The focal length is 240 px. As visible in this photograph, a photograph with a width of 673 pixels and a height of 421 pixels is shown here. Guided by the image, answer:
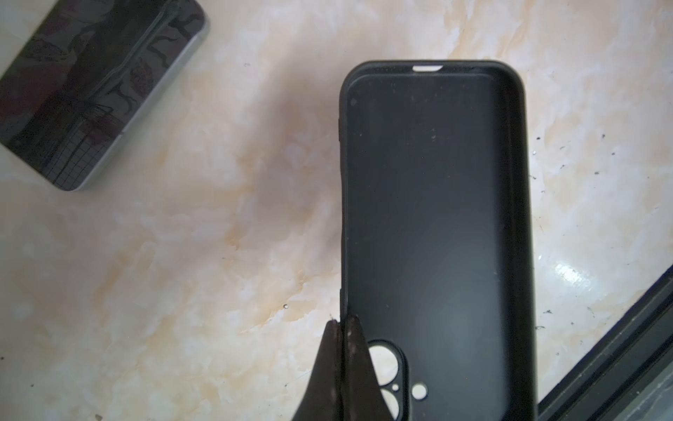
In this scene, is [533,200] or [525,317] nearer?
[525,317]

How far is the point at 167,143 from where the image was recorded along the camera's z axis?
0.164m

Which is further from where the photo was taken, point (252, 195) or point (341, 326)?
point (252, 195)

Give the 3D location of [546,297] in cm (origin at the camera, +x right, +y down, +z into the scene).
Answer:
(17.1, 7.5, 19.5)

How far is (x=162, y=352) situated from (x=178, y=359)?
13 millimetres

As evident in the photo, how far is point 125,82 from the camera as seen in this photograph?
15.1 centimetres

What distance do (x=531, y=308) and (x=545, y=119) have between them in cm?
14.4

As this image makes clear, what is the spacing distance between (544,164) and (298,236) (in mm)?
193

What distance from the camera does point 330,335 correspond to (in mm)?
81

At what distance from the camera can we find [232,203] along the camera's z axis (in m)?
0.172

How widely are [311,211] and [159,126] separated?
0.118m

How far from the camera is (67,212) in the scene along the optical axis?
0.549 feet

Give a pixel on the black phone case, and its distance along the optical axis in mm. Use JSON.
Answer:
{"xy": [436, 218], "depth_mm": 102}

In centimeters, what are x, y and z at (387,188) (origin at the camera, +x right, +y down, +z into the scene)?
(2.0, -0.5, 10.2)

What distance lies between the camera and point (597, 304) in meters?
0.198

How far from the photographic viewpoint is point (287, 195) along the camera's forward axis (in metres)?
0.173

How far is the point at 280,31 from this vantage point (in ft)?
0.517

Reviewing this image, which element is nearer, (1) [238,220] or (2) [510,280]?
(2) [510,280]
